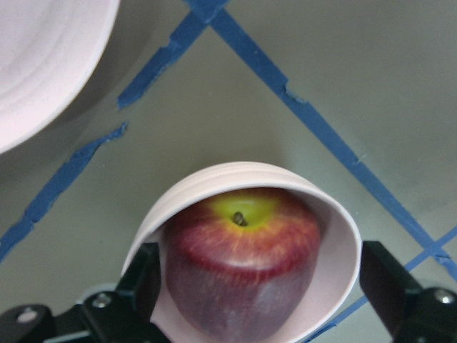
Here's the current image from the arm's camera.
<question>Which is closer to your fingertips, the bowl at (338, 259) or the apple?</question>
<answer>The apple</answer>
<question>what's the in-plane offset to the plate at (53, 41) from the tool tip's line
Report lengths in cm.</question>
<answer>8.5 centimetres left / 9.4 centimetres up</answer>
